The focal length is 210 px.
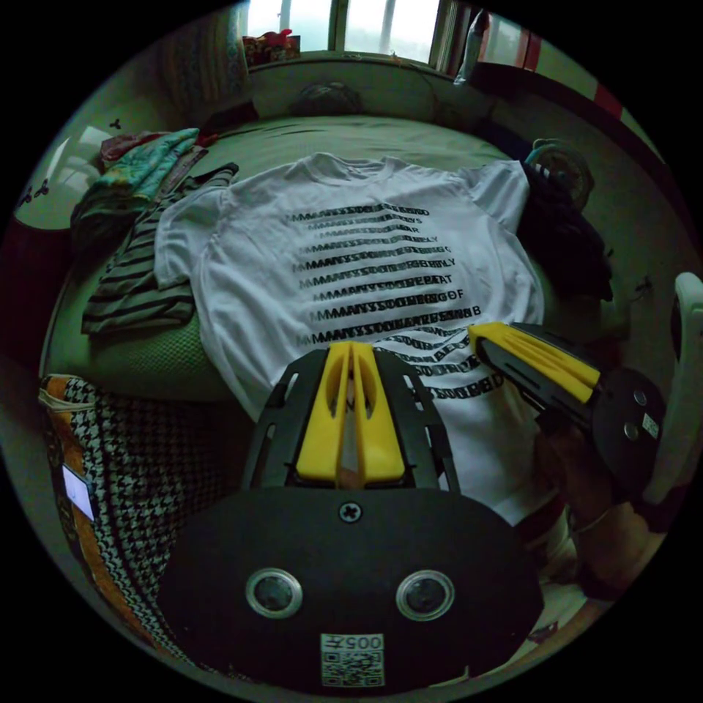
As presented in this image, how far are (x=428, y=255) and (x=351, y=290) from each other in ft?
0.395

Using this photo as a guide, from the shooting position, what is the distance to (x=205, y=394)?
0.237 meters

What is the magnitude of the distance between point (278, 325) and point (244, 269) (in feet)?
0.330

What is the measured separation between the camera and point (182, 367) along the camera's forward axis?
21.0cm

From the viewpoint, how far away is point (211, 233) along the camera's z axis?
0.226m

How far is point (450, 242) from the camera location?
261mm

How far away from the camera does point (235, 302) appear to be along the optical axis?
21.7 cm

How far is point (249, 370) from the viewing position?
0.655 ft

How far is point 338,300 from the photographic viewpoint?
0.232 m

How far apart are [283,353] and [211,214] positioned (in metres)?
0.264

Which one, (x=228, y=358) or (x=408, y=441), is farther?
(x=228, y=358)

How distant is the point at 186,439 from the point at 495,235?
0.783m

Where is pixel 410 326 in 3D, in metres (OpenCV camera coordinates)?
(0.065, -0.036, 0.231)

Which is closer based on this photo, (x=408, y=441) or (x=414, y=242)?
(x=408, y=441)

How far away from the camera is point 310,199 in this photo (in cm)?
27.3

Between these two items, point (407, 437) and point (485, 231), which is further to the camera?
point (485, 231)

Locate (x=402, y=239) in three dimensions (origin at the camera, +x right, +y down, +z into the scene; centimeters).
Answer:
(6.7, -16.3, 25.4)

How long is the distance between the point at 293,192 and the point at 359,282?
218 millimetres

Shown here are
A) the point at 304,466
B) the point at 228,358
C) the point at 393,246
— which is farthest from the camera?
the point at 393,246

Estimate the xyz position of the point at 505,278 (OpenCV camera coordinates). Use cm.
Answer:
(22.6, -11.8, 24.5)

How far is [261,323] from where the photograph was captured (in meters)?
0.213

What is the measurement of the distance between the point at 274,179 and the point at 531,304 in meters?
0.474

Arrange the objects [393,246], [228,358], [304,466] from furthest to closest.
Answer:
[393,246], [228,358], [304,466]
